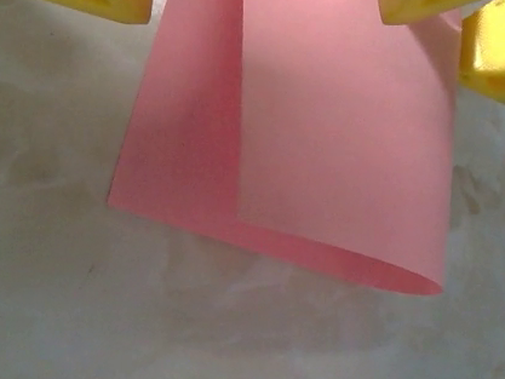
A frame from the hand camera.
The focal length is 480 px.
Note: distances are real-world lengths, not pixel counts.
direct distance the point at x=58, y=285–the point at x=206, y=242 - 3.5 cm.
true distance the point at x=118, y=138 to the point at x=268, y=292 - 5.6 cm.
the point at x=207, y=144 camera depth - 11.8 cm.
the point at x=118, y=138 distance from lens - 10.7 cm.
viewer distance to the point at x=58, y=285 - 9.6 cm.
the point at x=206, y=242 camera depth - 11.8 cm.
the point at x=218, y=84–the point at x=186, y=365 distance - 6.8 cm.
